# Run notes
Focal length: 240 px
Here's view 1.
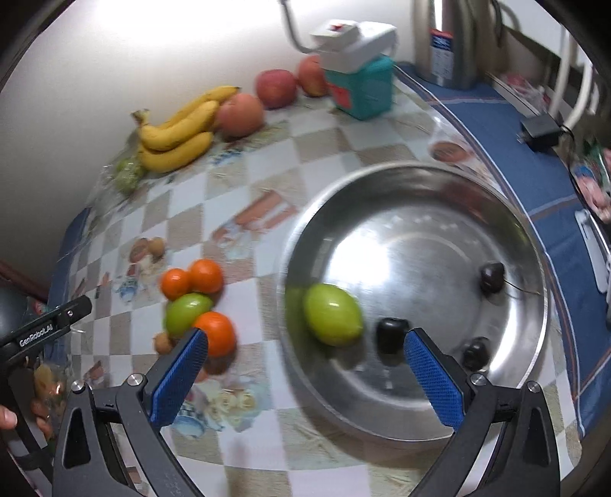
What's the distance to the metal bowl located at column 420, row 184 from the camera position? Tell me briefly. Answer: Roughly 19.3 centimeters from the viewpoint.
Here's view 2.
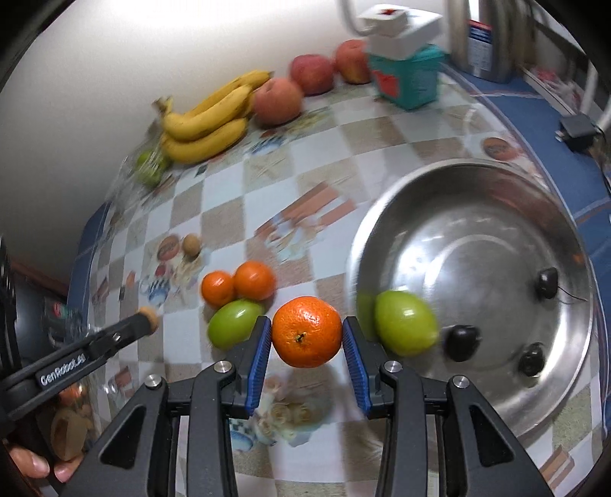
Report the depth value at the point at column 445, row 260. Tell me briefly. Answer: 16.9 centimeters, roughly.
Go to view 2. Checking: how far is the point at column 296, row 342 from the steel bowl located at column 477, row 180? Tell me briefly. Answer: Around 20.1 centimeters.
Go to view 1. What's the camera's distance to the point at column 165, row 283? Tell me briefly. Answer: Roughly 20.9 centimeters from the viewpoint.
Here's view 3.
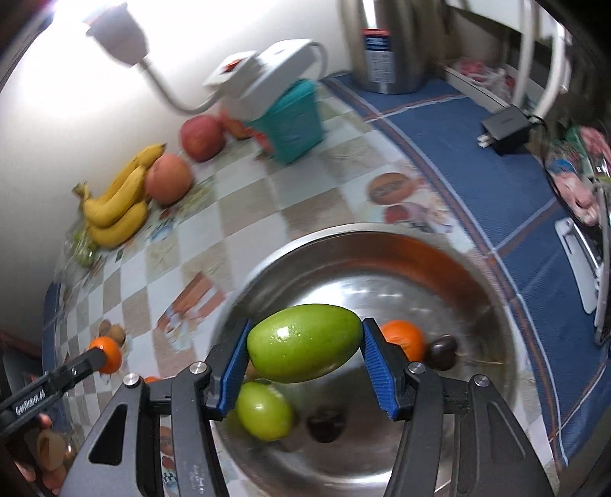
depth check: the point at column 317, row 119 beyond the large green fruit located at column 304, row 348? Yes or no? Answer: yes
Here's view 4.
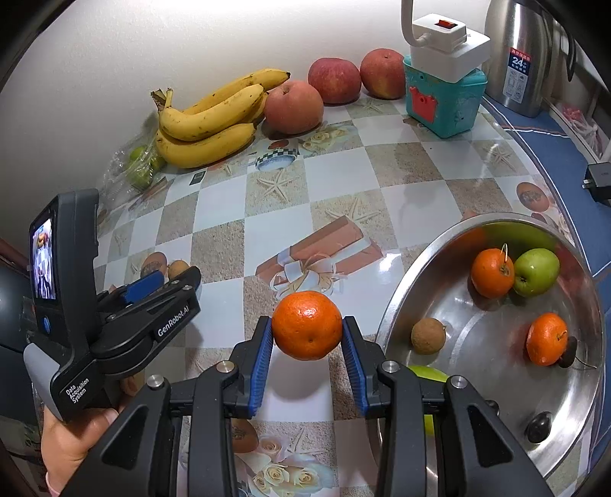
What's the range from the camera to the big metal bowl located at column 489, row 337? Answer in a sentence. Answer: It's about 13.0 centimeters away.
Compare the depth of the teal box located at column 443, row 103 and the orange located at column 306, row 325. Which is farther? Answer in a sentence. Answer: The teal box sits farther back.
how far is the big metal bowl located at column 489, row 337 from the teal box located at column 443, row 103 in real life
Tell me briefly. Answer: Around 22.2 centimeters.
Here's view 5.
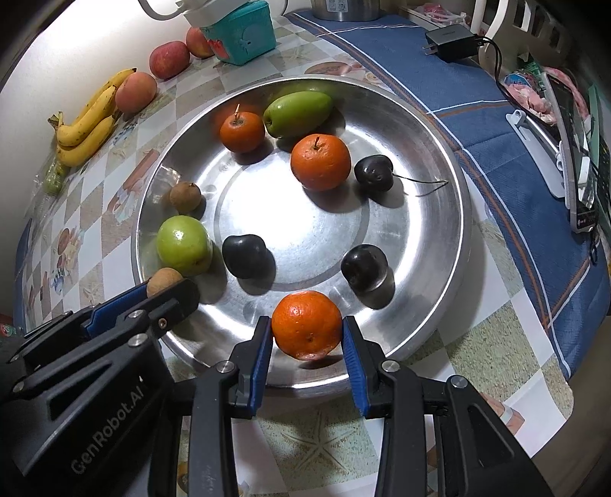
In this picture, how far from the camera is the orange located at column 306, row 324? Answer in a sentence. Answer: It's about 10.5 centimeters away.
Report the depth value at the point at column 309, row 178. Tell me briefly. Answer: Roughly 13.8 centimeters.
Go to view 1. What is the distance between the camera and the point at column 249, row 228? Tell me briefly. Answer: Roughly 24.6 centimeters from the viewpoint.
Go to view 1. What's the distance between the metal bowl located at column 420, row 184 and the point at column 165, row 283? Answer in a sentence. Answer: The distance is about 27.0 centimeters.
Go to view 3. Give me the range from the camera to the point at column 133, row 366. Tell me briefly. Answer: About 22.2 centimeters from the camera.
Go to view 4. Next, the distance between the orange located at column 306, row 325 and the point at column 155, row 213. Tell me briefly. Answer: Around 29.1 centimeters, point to point.
